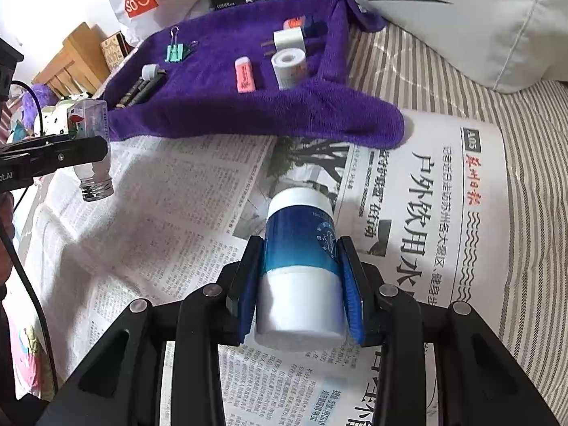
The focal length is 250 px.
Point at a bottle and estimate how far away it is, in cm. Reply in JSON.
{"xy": [300, 308], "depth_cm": 7.9}
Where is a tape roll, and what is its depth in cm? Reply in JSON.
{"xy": [289, 62], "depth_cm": 18.1}
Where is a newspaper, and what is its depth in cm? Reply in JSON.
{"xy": [424, 207], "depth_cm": 13.6}
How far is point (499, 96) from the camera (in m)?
0.172
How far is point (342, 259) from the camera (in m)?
0.097
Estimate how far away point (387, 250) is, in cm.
13.0
